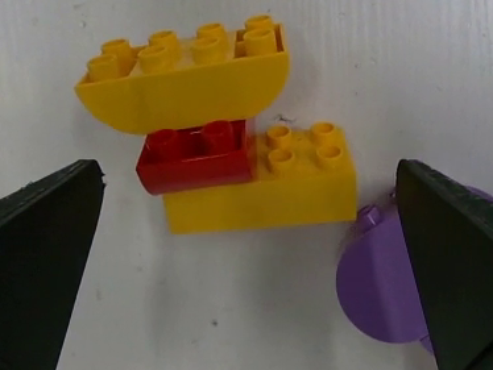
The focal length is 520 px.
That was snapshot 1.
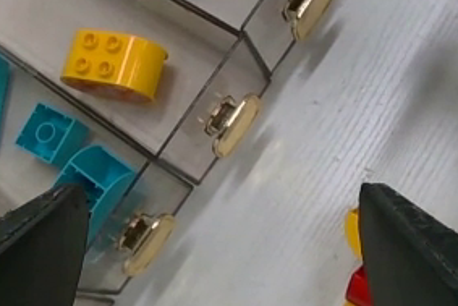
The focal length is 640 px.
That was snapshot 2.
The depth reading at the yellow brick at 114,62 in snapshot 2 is 37 cm.
